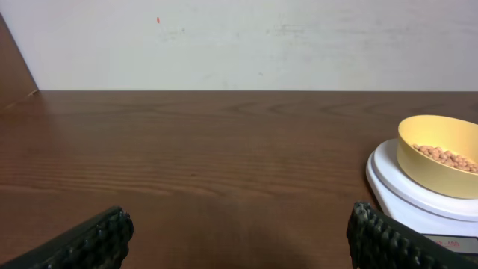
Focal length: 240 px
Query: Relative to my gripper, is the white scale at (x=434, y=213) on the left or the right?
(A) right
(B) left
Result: A
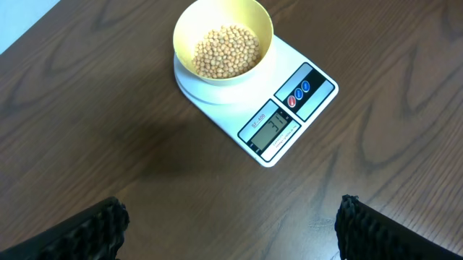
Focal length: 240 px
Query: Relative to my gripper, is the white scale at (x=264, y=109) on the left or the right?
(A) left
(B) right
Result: B
